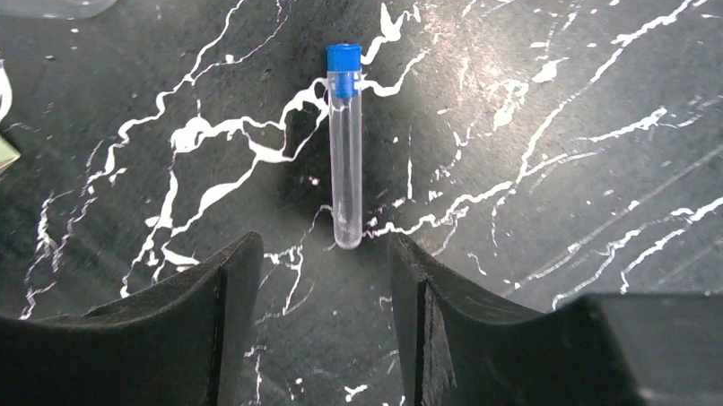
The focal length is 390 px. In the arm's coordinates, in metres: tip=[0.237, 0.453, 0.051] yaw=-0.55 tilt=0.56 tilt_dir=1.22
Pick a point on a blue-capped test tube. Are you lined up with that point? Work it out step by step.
Blue-capped test tube: pixel (346, 168)
Where the gripper would land: (333, 213)
Offset right in the picture ≈ 0.007 m
Offset up in the picture ≈ 0.022 m
Picture right, in the arm's axes = (cos(yaw), sin(yaw)) = (cos(-0.55), sin(-0.55)) = (0.853, -0.523)
Picture up, in the arm's axes = (-sin(yaw), cos(yaw)) = (0.523, 0.853)
Move = offset right * picture right + offset up * picture up = 0.007 * (0.853, -0.523) + 0.022 * (0.523, 0.853) = (0.017, 0.015) m
New position = tip + move = (0.237, 0.453) + (0.017, 0.015) = (0.254, 0.468) m
Length of the move = sqrt(0.017^2 + 0.015^2) = 0.023 m
Lined up (within 0.02 m)? 0.023 >= 0.02, so no
